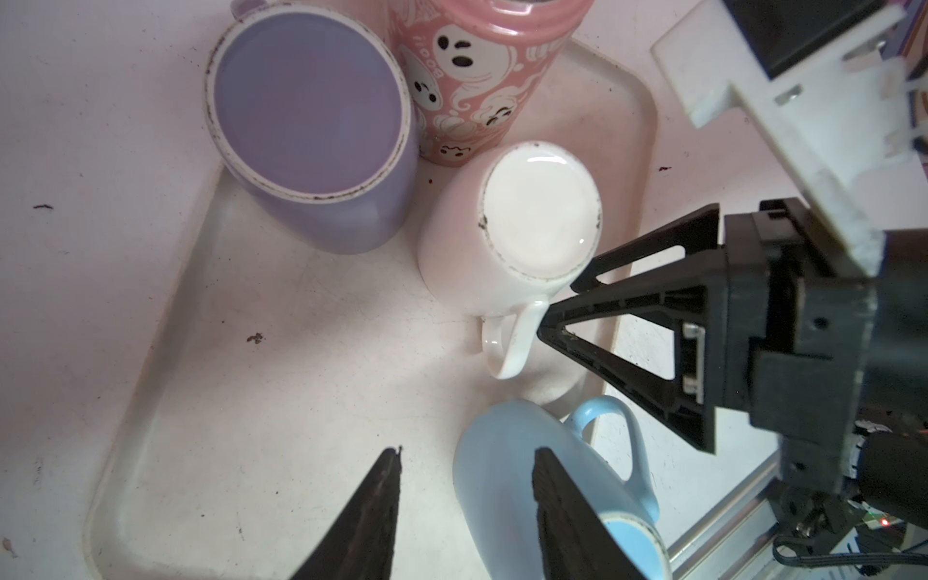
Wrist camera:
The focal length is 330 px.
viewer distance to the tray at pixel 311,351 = 197mm
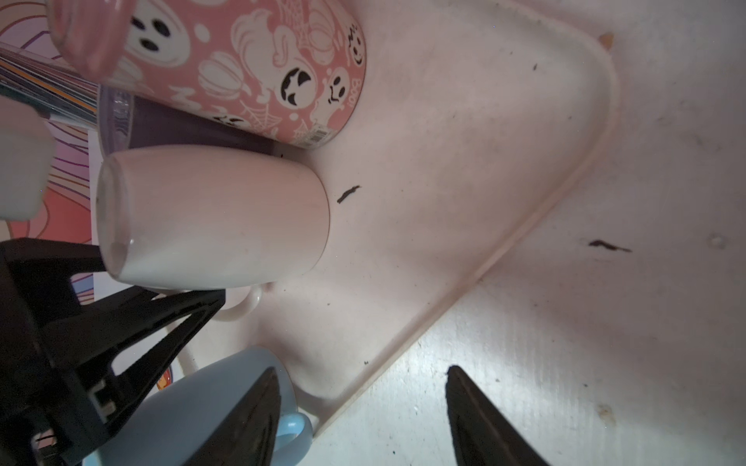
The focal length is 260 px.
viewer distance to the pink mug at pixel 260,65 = 111mm
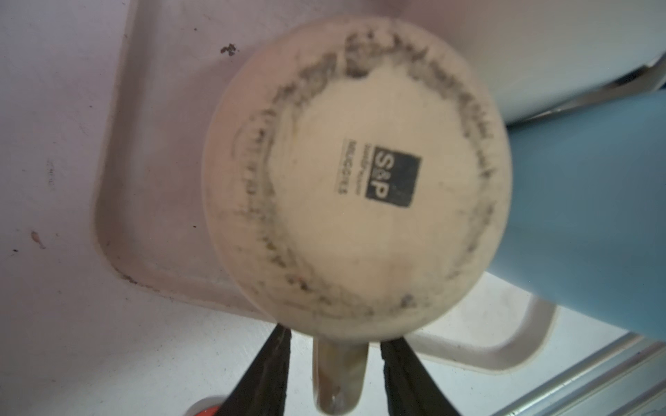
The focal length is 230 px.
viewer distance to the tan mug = 50mm
